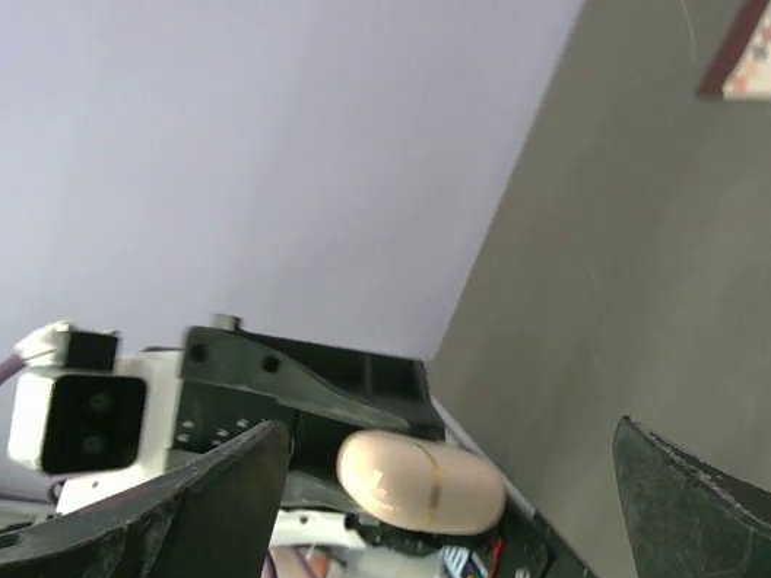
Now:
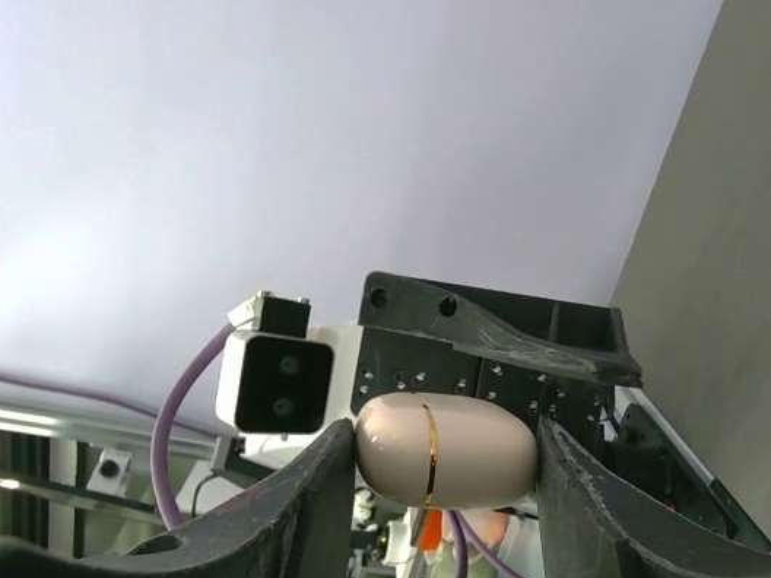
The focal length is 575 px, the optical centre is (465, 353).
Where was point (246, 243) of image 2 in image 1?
[44, 267]
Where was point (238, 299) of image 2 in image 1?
[27, 330]
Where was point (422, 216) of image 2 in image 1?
[256, 257]
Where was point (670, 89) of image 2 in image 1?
[493, 168]
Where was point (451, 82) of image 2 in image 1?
[296, 131]
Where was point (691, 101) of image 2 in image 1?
[511, 181]
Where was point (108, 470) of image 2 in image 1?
out of view
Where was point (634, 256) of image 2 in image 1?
[459, 310]
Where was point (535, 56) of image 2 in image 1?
[377, 120]
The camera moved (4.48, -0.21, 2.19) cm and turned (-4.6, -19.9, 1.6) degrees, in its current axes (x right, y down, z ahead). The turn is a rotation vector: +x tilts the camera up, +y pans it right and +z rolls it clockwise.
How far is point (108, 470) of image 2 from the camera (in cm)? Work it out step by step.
Match in image 1: out of view, so can't triangulate
Depth ≈ 77.1 cm
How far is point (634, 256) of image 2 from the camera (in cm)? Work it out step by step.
Match in image 1: (459, 310)
Lens distortion: small
Corrected for the turn = (459, 310) rotated by (4.6, 19.9, -1.6) degrees = (665, 256)
Shift in x = 665 - 634 = 31 px
Pixels from centre = 665 - 465 = 200 px
Depth = (focal length · move right - pixels from centre · move ahead) / shift = (575 · 4.48 - 200 · 2.19) / 31 = (2576 - 438) / 31 = 2138 / 31 = 69.0 cm
